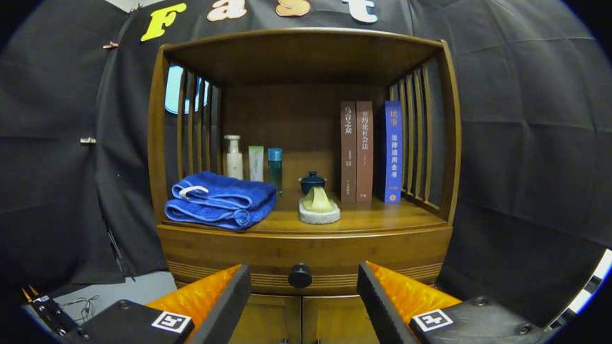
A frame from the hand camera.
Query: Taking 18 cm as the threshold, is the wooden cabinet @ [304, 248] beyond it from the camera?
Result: Yes.
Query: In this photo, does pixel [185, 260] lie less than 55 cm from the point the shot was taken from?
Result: Yes.
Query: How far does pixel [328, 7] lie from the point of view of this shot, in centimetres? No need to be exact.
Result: 97
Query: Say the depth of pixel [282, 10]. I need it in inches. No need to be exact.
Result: 38
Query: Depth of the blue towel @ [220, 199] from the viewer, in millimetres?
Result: 388
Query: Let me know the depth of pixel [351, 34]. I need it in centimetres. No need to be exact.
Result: 33
